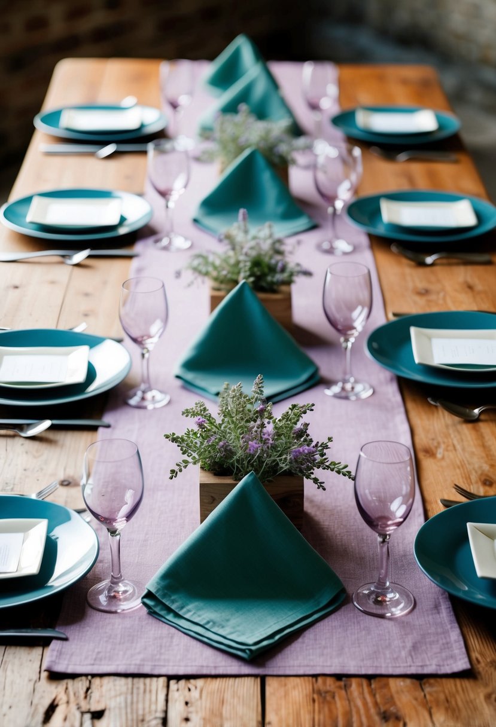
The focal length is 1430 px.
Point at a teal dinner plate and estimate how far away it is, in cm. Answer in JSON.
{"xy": [106, 137], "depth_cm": 284.1}
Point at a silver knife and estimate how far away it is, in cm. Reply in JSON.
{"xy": [87, 148], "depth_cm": 281.3}
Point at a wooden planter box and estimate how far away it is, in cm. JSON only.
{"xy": [276, 489], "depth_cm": 161.1}
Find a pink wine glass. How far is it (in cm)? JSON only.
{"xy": [383, 520], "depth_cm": 149.4}
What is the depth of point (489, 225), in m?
2.408
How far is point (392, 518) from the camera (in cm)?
149.2
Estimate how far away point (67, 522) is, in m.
1.601
